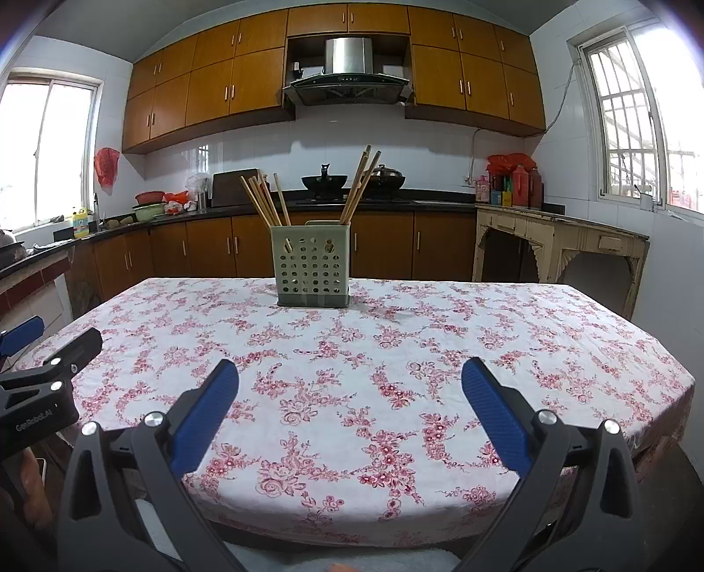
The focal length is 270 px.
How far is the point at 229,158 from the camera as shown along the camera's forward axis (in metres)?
1.99

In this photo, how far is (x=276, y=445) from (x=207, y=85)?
2347mm

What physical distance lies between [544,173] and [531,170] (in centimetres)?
16.6

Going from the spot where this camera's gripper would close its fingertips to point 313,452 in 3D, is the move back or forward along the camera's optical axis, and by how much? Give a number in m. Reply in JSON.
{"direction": "forward", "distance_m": 0.064}

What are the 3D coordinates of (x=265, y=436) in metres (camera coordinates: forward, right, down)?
(0.205, -0.076, 0.133)

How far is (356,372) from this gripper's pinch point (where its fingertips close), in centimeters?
18.3

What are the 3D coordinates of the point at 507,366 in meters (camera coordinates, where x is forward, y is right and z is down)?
(0.292, 0.200, 0.101)

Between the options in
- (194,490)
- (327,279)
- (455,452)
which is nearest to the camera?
(194,490)

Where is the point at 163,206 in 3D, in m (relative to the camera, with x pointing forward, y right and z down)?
(1.915, -1.681, -0.725)

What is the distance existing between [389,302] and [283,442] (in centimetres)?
34.8

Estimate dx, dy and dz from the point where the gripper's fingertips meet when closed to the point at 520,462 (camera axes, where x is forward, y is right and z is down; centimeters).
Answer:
(-7.3, 5.0, 1.6)

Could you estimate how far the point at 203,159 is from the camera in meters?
1.99

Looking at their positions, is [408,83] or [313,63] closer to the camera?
[408,83]

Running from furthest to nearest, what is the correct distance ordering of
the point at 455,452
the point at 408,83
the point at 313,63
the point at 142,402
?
1. the point at 313,63
2. the point at 408,83
3. the point at 142,402
4. the point at 455,452

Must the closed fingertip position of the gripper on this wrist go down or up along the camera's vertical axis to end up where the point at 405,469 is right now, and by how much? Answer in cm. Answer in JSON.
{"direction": "down", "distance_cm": 10.8}

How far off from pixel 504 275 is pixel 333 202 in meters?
1.27

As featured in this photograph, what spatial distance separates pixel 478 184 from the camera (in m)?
1.93

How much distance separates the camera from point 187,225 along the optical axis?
1599mm

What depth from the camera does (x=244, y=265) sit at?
169.5 centimetres

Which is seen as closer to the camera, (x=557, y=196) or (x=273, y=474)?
(x=273, y=474)

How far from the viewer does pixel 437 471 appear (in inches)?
6.71

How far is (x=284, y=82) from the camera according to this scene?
146.6 centimetres

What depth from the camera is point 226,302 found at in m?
0.49

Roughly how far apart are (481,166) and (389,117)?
0.88 metres

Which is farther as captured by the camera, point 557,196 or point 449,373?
point 557,196

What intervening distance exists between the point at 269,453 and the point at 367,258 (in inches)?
60.06

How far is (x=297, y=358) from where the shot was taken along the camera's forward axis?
1.068ft
